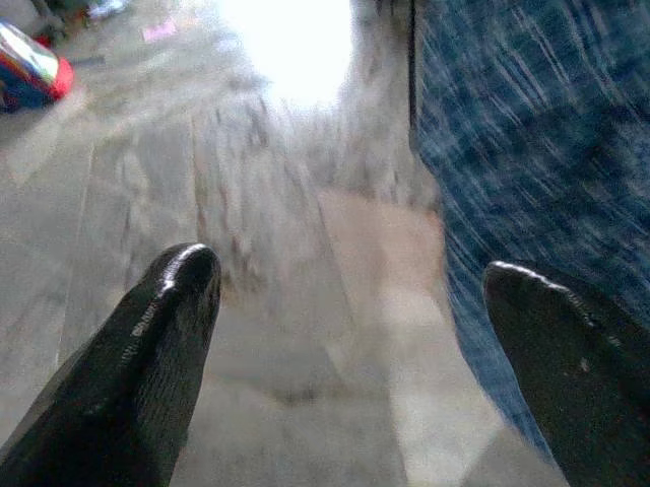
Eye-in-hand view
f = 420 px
Pixel [386, 149] appears at a camera distance of 110 cm.
Pixel [386, 149] lies at a distance from pixel [601, 345] of about 107 cm.
In this image, the depth of pixel [235, 329] is roughly 84 cm.
As the crow flies, pixel [403, 261] to pixel [149, 189] is 70 cm.
For pixel [403, 261] versus pixel [542, 300], the deeper object is pixel [403, 261].
